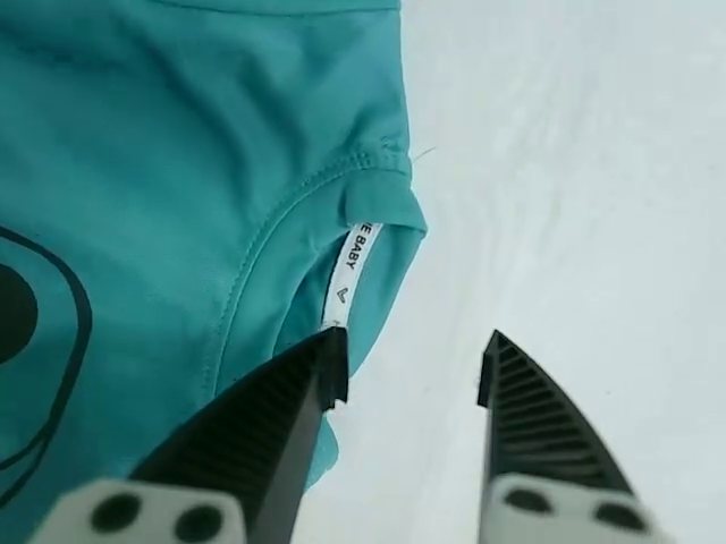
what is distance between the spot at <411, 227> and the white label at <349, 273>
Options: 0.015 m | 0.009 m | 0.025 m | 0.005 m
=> 0.025 m
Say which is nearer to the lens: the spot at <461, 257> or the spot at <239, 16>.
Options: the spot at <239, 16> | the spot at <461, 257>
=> the spot at <239, 16>
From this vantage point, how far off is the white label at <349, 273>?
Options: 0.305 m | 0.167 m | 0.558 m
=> 0.167 m
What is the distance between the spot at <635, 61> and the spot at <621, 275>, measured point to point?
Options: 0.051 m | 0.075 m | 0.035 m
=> 0.075 m
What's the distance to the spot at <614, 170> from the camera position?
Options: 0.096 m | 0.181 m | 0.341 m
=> 0.181 m
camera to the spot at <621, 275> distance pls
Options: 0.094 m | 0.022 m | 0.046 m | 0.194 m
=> 0.194 m
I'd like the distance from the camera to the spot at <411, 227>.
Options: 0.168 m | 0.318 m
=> 0.168 m
